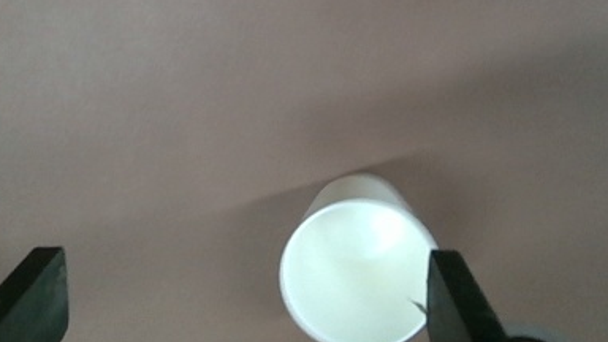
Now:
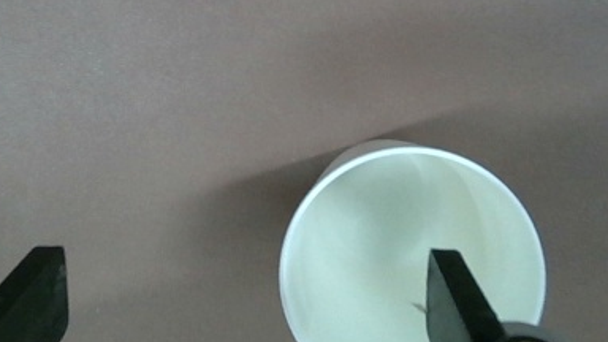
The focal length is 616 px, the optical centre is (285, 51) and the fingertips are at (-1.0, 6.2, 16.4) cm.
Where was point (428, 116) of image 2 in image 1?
[393, 157]
